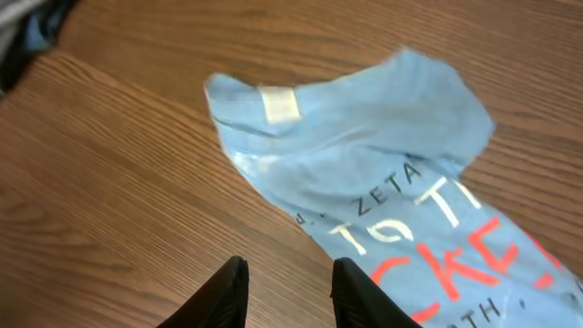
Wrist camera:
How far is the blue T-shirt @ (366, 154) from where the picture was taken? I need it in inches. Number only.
9.0

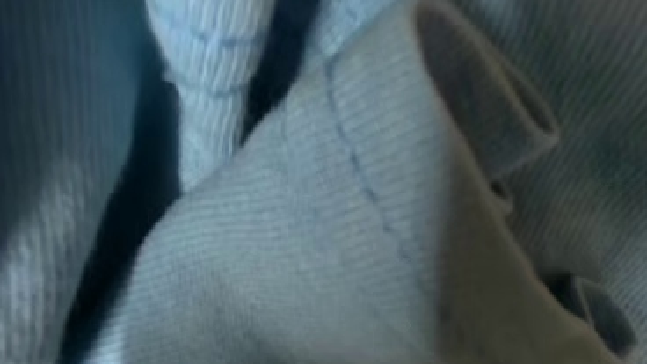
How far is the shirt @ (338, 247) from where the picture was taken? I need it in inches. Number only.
2.4

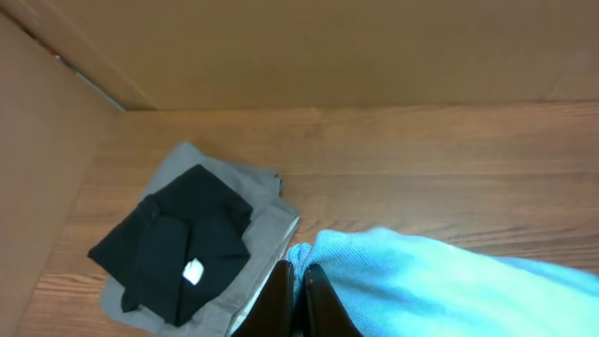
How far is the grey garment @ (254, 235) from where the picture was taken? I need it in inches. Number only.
18.2

